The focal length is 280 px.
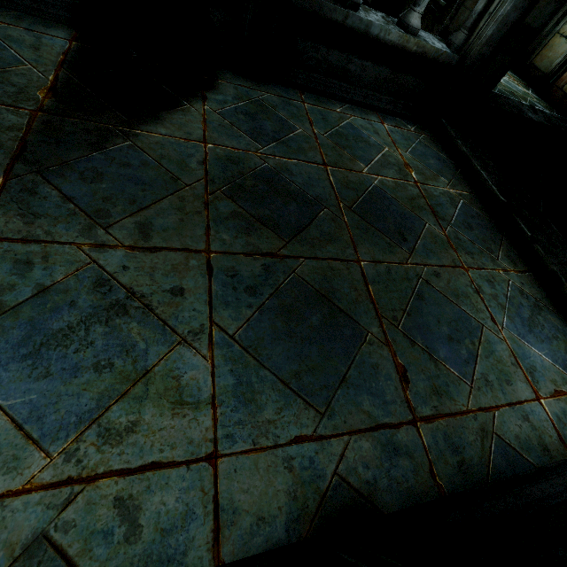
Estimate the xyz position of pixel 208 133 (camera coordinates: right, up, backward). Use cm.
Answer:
(-78, 157, -296)

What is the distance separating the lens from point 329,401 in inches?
73.4

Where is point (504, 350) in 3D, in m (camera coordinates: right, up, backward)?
(2.05, -0.62, -2.63)

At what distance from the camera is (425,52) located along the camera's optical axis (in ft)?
13.3

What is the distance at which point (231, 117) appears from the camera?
325 cm

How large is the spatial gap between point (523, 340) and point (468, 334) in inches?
27.5

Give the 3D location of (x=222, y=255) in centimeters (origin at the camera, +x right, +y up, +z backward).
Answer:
(-47, 22, -221)

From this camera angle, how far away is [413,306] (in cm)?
256

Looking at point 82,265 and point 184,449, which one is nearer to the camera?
point 184,449

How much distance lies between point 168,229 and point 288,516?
2.00m

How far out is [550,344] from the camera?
2.88 meters

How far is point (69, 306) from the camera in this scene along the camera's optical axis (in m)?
1.68

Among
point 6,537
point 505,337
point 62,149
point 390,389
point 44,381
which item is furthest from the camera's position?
point 505,337

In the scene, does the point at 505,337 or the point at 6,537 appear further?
the point at 505,337

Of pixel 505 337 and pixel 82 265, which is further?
pixel 505 337

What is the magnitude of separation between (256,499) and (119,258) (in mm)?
1687

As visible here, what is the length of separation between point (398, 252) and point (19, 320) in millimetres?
2997

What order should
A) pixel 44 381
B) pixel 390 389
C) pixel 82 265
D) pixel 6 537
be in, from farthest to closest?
pixel 390 389, pixel 82 265, pixel 44 381, pixel 6 537

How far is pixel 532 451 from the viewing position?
2.15 meters

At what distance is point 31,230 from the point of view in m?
1.85

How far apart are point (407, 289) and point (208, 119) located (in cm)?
274

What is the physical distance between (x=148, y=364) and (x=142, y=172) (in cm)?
165

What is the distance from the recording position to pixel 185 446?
1497 mm
